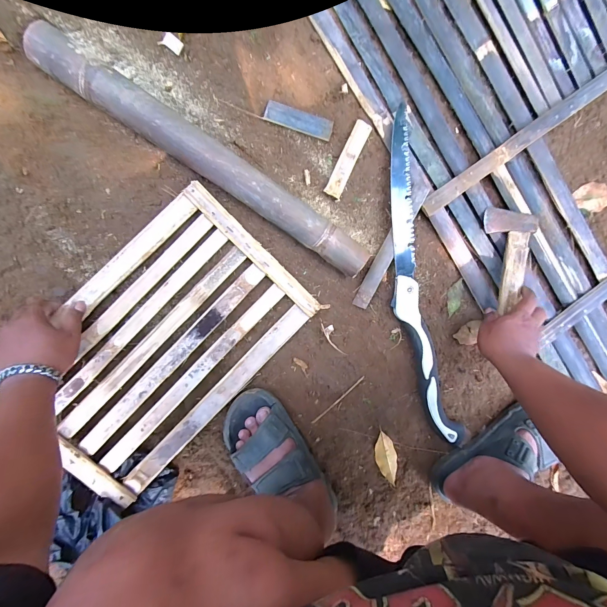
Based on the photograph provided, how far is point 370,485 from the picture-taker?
0.579 m

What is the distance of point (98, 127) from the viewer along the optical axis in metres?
0.466

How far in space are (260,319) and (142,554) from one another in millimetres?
353

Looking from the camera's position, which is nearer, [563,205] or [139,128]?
[139,128]

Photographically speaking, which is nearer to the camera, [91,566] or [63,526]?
[91,566]

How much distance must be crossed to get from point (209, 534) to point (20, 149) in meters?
0.601

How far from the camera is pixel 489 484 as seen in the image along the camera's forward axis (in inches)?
19.27

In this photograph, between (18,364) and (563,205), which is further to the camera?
(563,205)

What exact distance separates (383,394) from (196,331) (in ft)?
1.177

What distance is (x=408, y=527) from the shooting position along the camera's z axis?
0.591 meters

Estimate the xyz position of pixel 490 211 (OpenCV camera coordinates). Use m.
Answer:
(0.328, -0.161, 0.518)

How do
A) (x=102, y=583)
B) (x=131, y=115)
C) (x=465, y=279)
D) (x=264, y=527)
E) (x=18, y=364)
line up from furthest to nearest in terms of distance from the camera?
(x=465, y=279) > (x=131, y=115) > (x=18, y=364) > (x=264, y=527) > (x=102, y=583)

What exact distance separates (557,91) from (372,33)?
34.1 cm

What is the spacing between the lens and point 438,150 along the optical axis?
20.40 inches

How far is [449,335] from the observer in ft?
1.804

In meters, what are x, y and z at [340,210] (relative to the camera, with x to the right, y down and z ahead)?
(0.065, -0.162, 0.515)

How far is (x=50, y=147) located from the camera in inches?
18.14

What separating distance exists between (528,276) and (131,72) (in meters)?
0.757

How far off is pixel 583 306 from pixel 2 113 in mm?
1035

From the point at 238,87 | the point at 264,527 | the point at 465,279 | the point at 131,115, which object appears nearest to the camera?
the point at 264,527

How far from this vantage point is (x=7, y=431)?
0.309 metres

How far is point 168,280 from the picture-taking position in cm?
48.4

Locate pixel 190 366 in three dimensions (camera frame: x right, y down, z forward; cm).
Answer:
(-19.1, 10.7, 50.2)
